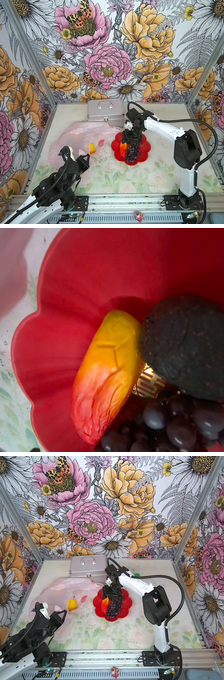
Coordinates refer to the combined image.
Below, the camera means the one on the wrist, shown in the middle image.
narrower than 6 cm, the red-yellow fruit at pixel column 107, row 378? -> Yes
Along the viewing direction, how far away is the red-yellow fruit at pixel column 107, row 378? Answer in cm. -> Maybe 12.7 cm.
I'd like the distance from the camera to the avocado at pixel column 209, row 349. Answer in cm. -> Its depth is about 8.3 cm.
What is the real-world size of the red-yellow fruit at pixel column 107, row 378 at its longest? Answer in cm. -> Around 11.4 cm, longest side.
